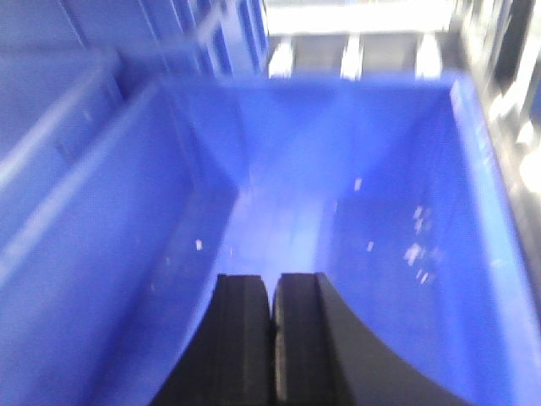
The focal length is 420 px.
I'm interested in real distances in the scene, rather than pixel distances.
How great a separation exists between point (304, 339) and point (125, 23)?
0.483 meters

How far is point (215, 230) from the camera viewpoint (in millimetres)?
533

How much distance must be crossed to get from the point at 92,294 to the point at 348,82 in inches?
13.10

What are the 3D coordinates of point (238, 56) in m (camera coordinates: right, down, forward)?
(-0.050, -0.205, 0.648)

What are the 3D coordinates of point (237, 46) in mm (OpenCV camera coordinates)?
(-51, -213, 629)

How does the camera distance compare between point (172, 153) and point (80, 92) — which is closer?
point (80, 92)

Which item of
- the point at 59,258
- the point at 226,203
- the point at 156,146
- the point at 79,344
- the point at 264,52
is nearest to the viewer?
the point at 59,258

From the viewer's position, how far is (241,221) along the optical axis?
0.540m

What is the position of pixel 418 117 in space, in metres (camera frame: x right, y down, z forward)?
(0.162, -0.079, 0.462)

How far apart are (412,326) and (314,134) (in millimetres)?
236

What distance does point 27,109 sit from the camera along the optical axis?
0.566 m

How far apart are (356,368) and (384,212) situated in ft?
1.543

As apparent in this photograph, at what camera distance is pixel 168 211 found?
52.0cm

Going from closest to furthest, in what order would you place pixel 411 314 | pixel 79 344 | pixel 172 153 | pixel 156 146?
pixel 79 344 → pixel 411 314 → pixel 156 146 → pixel 172 153

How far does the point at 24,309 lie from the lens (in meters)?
0.313

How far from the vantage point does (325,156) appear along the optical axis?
1.700 ft

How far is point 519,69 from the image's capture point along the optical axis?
2.392ft

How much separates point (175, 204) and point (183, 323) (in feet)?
0.521

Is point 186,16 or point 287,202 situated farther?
point 287,202

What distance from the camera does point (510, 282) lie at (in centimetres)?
25.2

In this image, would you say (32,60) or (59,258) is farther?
(32,60)

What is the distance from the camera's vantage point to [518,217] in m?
0.479

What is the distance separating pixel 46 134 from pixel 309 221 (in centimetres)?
30.5
